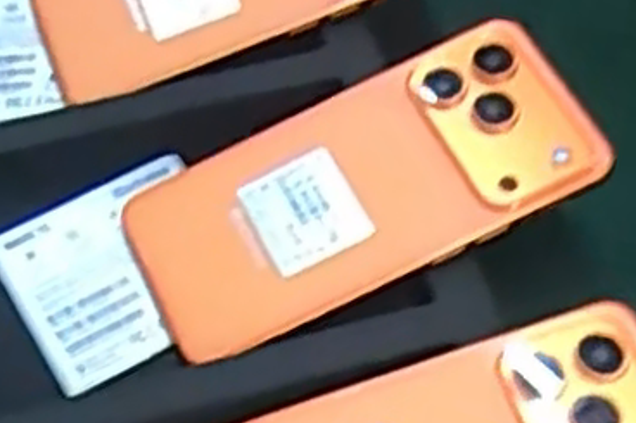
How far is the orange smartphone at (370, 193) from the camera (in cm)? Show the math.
Opposite edges: (153, 298), (572, 90)
True size parallel to the image plane ≈ 16.9 cm
Size in pixels = √((572 − 153)² + (298 − 90)²) = 468 px
Focal length ≈ 1140 px
Distance = focal length × true size / size in pixels = 1140 × 16.9 / 468 = 41.2 cm
